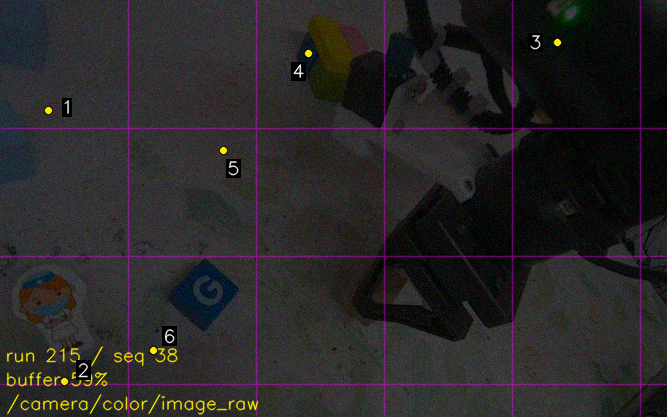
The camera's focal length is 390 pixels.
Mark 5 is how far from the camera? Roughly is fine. 0.32 metres.
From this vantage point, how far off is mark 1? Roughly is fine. 0.27 metres.
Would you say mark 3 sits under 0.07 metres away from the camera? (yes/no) No.
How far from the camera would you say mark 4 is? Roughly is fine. 0.42 metres.
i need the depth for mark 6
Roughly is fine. 0.22 metres.
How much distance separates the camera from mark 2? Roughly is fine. 0.19 metres.
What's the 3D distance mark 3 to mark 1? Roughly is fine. 0.30 metres.
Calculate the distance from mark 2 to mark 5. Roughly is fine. 0.19 metres.
